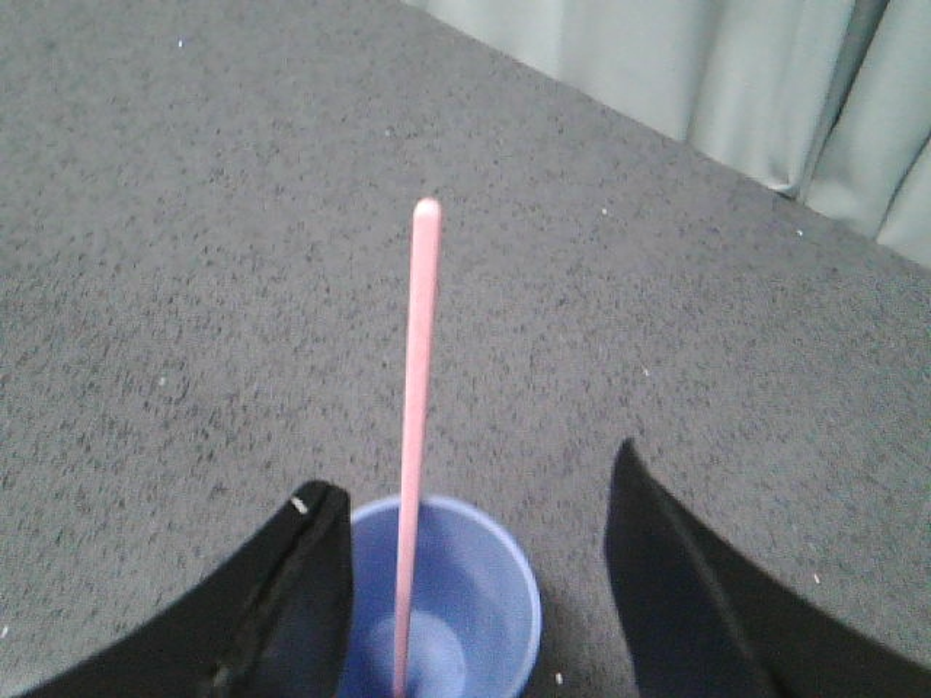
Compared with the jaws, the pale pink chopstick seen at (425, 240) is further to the left in the image.
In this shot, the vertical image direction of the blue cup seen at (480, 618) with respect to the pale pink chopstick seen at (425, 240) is down.
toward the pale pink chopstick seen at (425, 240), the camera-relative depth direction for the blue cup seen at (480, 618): closer
